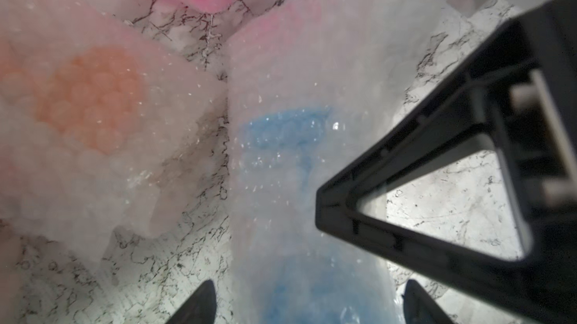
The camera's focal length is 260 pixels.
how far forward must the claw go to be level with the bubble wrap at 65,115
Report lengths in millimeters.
about 39 millimeters
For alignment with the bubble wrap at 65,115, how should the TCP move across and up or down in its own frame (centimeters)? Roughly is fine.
left by 10 centimeters; up by 5 centimeters
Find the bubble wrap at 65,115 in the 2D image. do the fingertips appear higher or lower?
lower
